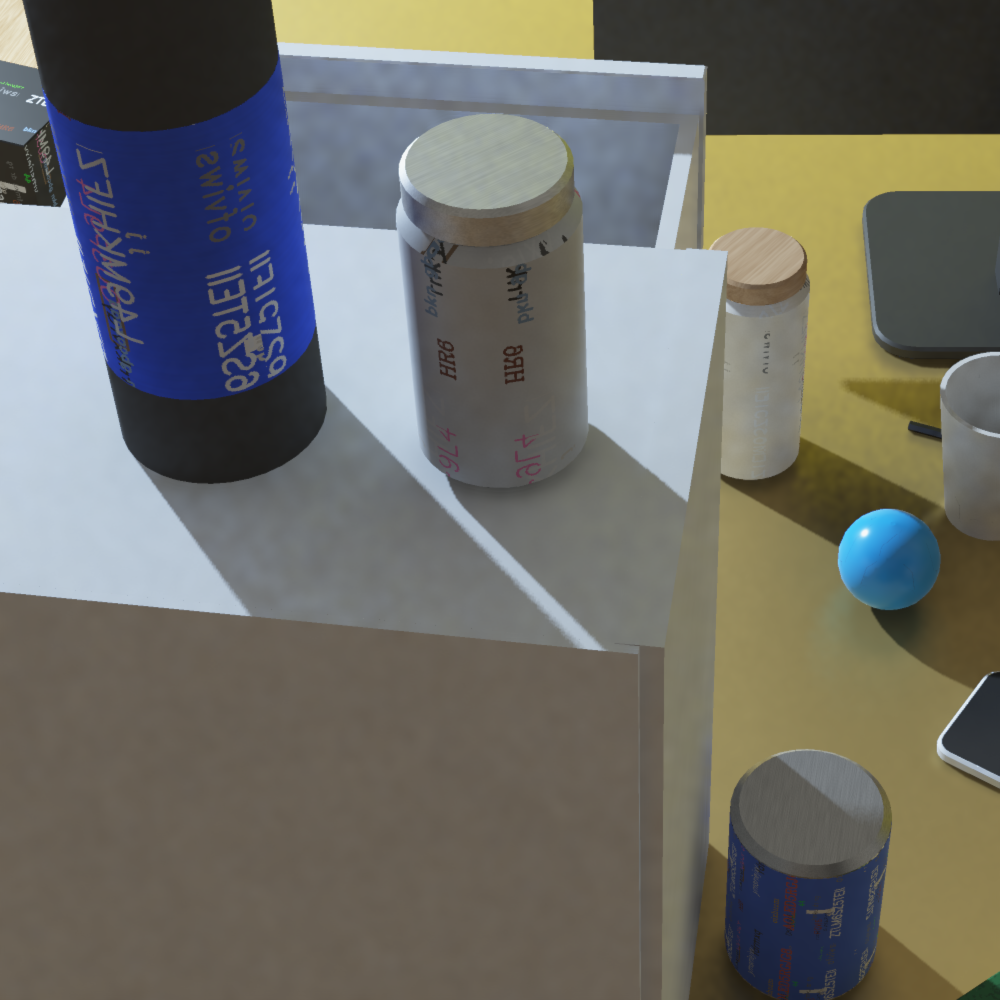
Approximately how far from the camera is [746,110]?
1352 millimetres

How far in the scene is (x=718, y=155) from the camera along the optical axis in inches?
61.01

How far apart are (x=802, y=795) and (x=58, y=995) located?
0.345 meters

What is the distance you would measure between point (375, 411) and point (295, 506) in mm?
55

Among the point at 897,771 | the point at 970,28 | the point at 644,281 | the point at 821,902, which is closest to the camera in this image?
the point at 644,281

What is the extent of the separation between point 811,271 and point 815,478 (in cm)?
20.1

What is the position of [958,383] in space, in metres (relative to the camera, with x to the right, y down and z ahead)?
(0.263, -0.067, 1.243)

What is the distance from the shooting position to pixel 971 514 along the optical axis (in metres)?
1.251

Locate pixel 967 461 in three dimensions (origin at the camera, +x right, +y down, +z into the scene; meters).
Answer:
(0.264, -0.022, 1.220)

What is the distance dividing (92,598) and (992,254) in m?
0.868

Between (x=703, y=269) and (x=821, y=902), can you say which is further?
(x=821, y=902)

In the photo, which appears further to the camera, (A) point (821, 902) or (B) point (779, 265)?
(B) point (779, 265)

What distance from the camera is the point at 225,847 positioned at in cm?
81.9

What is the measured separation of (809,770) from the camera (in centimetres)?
100.9

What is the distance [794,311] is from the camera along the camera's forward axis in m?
1.219

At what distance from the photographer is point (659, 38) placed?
1320mm

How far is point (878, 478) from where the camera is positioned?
1.304 metres
